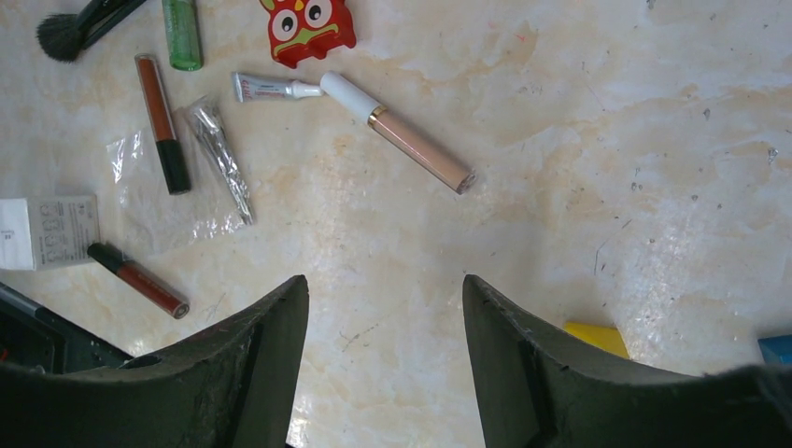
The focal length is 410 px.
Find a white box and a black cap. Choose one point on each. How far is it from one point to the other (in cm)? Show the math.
White box: pixel (48, 224), depth ≈ 30.3 cm
Black cap: pixel (169, 148), depth ≈ 28.7 cm
Offset in the image plane ≈ 11.5 cm
Depth offset = 30.3 − 28.7 = 1.6 cm
Total distance = √(offset in the image plane² + depth offset²) = √(11.5² + 1.6²) = 11.6 cm
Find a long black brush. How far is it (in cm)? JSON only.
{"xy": [64, 35], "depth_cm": 31.2}
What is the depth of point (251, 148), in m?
0.270
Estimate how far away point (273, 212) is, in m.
0.268
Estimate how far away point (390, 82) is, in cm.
23.0
